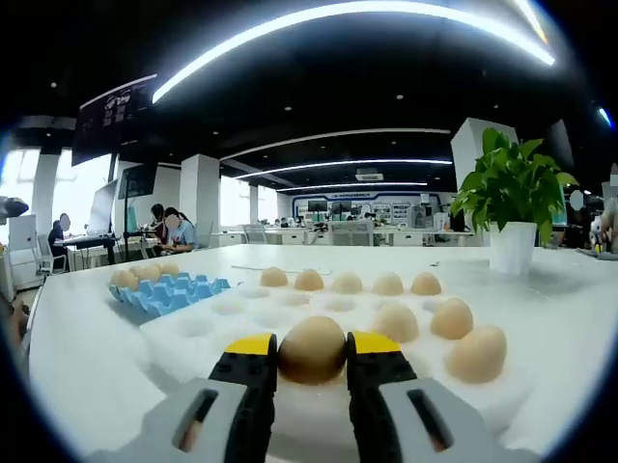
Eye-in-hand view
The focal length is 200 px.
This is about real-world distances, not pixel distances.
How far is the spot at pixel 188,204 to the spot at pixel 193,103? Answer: about 2.38 m
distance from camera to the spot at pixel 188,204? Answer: about 3.93 m
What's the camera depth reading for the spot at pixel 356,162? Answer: about 4.92 m
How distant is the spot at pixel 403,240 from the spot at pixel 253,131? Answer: about 3.26 m
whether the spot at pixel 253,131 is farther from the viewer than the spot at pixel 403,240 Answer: yes
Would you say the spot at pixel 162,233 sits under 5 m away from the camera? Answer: yes
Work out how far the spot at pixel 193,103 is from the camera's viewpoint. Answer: about 2.18 m
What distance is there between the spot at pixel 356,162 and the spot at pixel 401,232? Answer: about 3.10 m
